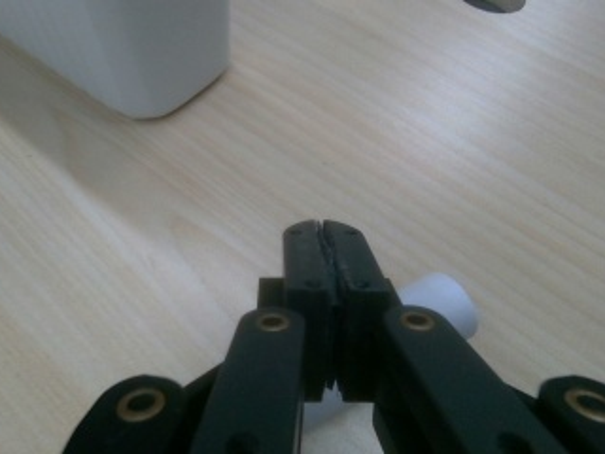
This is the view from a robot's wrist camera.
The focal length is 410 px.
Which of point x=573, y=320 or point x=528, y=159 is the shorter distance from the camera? point x=573, y=320
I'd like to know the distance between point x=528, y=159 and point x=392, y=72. 0.083 m
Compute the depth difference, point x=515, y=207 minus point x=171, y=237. 0.028 m
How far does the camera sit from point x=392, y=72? 0.227 m
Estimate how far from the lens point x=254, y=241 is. 0.166 m
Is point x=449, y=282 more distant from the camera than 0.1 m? yes
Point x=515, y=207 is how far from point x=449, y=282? 0.073 m
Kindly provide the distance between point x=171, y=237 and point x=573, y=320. 0.163 m
